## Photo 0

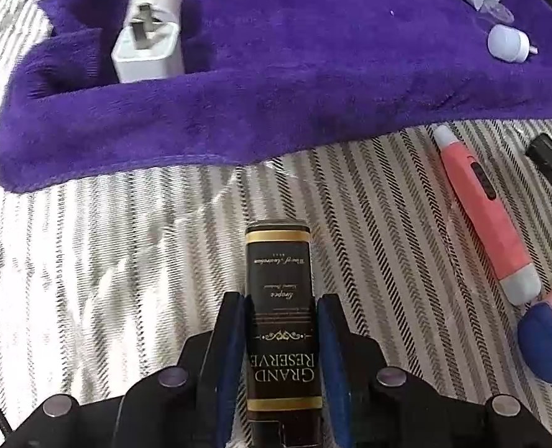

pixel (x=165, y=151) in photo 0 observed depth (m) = 0.147
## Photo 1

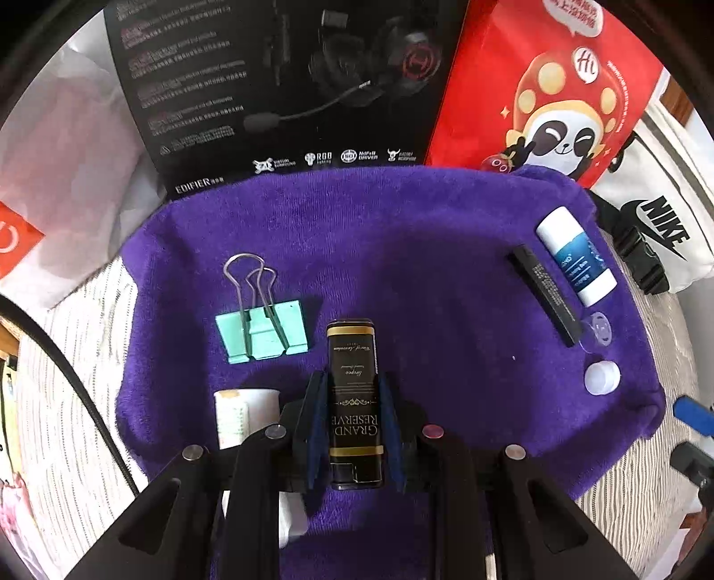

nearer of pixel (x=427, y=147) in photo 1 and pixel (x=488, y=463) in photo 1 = pixel (x=488, y=463) in photo 1
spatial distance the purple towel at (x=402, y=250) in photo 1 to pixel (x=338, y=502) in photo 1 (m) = 0.144
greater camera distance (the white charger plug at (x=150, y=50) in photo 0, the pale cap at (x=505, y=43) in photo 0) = pale cap
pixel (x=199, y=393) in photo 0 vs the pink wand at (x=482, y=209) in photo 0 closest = pixel (x=199, y=393) in photo 0
